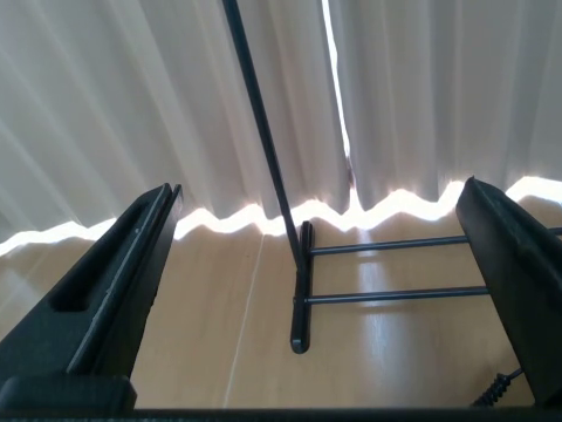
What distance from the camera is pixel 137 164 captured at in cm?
117.9

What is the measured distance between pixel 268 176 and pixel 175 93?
13.26 inches

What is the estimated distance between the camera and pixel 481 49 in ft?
2.765

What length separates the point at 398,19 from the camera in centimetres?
82.5

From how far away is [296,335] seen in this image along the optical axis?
87.9 centimetres

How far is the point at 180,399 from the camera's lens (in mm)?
862

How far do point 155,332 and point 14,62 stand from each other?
2.607ft

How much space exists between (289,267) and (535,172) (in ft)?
2.404

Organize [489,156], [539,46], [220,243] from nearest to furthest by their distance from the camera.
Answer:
[539,46] → [489,156] → [220,243]

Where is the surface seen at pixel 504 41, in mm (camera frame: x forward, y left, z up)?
(815, -482, 366)

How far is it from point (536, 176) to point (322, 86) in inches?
25.97

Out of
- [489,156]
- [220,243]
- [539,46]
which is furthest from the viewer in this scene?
[220,243]

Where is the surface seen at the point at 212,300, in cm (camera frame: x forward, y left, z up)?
(105.9, 18.8, -24.5)

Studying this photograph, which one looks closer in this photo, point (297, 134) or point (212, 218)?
point (297, 134)

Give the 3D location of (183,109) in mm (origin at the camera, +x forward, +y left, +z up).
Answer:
(1041, 263, 273)

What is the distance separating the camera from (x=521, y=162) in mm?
1024

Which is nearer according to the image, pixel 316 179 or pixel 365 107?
pixel 365 107

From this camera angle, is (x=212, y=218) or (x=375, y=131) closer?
(x=375, y=131)

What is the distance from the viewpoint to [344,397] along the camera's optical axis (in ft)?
2.551

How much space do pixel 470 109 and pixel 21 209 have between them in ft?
5.050

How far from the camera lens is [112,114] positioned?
107.5cm

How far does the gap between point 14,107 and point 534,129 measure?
4.668 feet

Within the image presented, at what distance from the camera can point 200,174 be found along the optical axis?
1188mm
